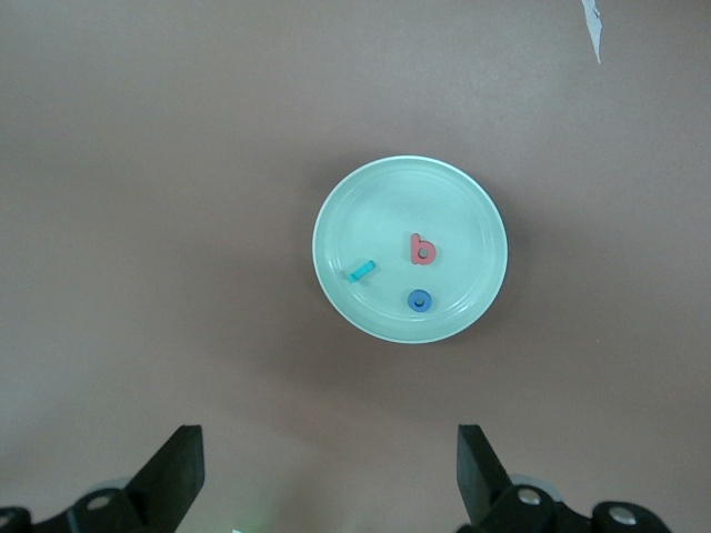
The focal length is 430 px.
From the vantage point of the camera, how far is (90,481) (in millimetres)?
691

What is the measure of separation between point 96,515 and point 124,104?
0.491 metres

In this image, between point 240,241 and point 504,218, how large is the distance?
0.292 metres

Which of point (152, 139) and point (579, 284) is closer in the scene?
point (579, 284)

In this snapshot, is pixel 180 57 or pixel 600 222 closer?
pixel 600 222

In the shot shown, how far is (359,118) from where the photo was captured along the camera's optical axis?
1.407 ft

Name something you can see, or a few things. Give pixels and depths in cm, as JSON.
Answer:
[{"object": "green plate", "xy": [378, 212], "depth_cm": 45.1}]

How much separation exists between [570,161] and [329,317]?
300 mm

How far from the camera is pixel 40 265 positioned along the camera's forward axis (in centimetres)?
57.4

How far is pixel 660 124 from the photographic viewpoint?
37.7cm

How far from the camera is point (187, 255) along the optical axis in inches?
20.52

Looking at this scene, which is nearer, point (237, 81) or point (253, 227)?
point (237, 81)

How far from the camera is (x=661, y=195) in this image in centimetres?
39.4

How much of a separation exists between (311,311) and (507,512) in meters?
0.421

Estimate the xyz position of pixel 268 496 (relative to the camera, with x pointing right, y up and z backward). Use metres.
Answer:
(-0.131, -0.327, -0.620)

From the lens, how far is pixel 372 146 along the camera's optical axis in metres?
0.435

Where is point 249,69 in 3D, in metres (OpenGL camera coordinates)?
(-0.111, 0.206, -0.436)

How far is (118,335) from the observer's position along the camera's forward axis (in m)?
0.584
